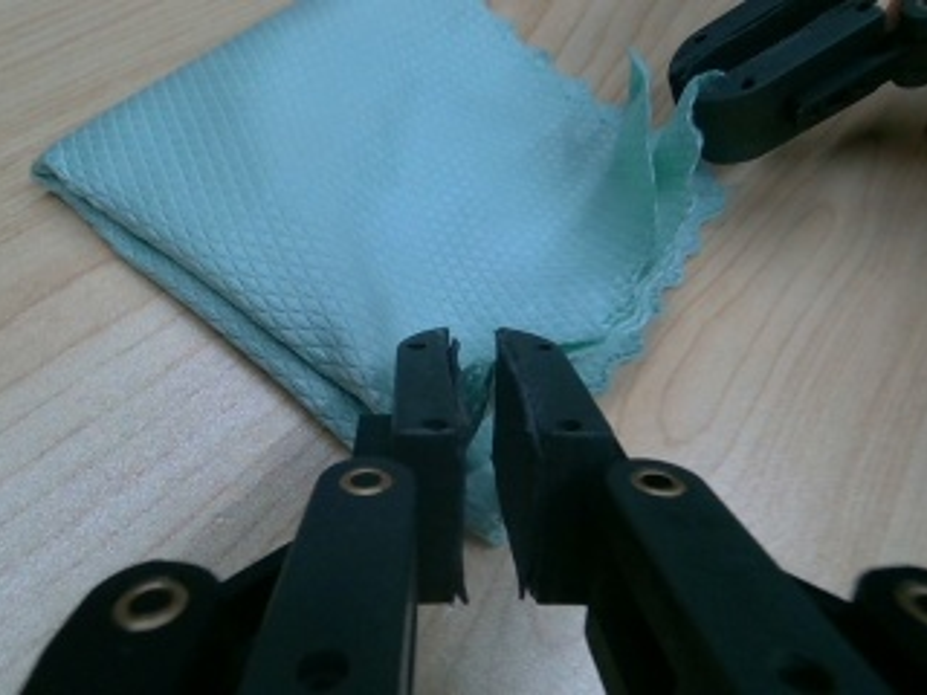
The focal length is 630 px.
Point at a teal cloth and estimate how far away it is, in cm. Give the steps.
Pixel: (366, 183)
Edges: (238, 37), (624, 357)
Size in pixels = sqrt((624 - 238)**2 + (357 - 37)**2) = 501 px
Actual size ~ 12.0 cm
Depth = focal length * actual size / size in pixels = 630 * 12.0 / 501 = 15.1 cm
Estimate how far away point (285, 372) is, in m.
0.12
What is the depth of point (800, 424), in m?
0.14
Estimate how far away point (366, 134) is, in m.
0.15
